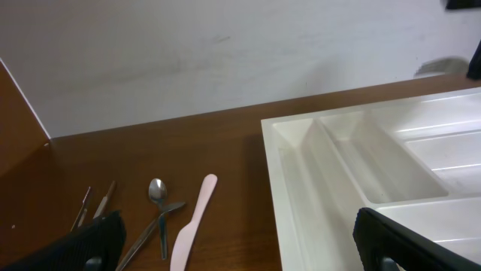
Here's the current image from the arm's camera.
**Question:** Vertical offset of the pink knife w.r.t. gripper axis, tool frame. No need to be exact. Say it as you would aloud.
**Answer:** Down: one hundred seventy-six millimetres

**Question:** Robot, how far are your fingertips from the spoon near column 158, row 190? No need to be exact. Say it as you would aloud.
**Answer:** Three hundred four millimetres

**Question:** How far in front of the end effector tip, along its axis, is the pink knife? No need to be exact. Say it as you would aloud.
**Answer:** One hundred forty-three millimetres

